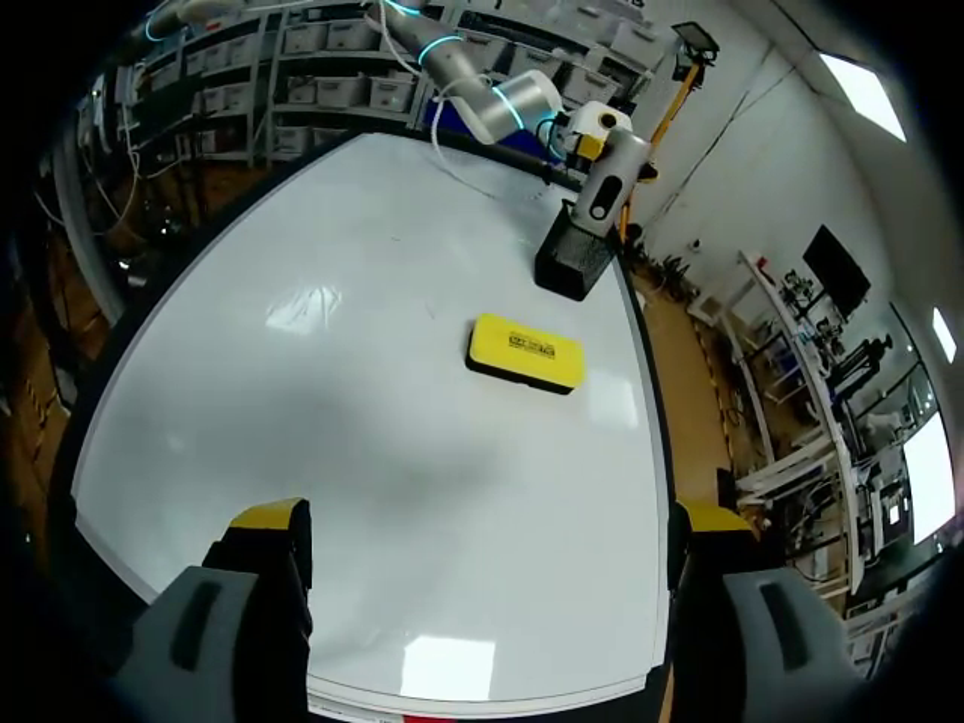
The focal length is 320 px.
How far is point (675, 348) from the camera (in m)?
1.88
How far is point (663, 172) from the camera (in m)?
1.88
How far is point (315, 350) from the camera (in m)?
0.24
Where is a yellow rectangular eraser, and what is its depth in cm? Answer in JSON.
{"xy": [506, 350], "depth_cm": 28.1}
